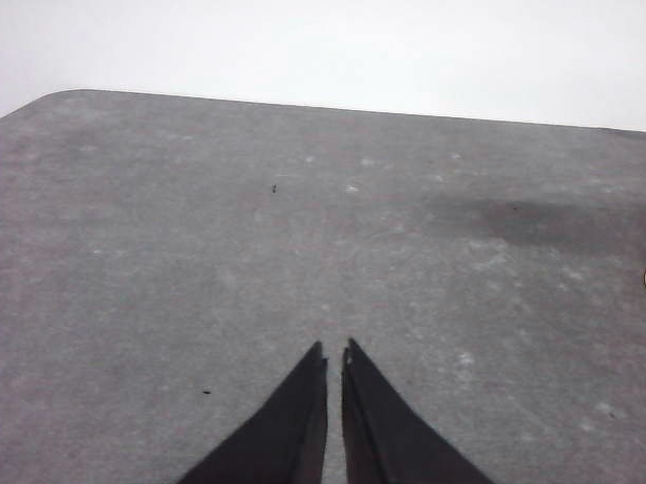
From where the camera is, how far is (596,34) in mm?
630

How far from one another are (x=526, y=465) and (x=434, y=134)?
479 mm

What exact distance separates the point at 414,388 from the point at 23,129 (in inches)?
20.89

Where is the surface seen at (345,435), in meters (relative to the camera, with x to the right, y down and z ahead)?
(0.005, 0.045, 0.110)

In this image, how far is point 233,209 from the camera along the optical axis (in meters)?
0.427

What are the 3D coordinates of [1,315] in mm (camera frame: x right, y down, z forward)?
(-196, 45, 296)

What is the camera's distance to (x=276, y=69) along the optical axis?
0.672 metres

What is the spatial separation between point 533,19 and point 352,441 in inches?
26.79

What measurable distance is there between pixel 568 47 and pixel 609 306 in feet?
1.473

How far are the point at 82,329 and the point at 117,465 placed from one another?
0.333ft

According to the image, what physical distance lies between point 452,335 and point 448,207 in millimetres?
182

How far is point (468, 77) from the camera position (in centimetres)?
66.7

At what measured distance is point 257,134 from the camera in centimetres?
59.0

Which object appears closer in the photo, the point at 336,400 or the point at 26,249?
the point at 336,400

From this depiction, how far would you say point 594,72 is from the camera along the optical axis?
2.155ft

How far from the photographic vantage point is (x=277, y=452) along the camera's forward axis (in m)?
0.077

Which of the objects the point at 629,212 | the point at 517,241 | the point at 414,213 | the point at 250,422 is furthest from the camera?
the point at 629,212

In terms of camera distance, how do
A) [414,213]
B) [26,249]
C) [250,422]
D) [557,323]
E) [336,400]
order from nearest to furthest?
[250,422], [336,400], [557,323], [26,249], [414,213]

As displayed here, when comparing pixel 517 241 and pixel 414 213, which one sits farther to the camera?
pixel 414 213

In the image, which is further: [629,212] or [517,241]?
[629,212]

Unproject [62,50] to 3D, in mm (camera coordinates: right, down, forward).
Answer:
(-359, -264, 668)

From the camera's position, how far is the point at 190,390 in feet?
0.845

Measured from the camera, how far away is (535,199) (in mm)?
485
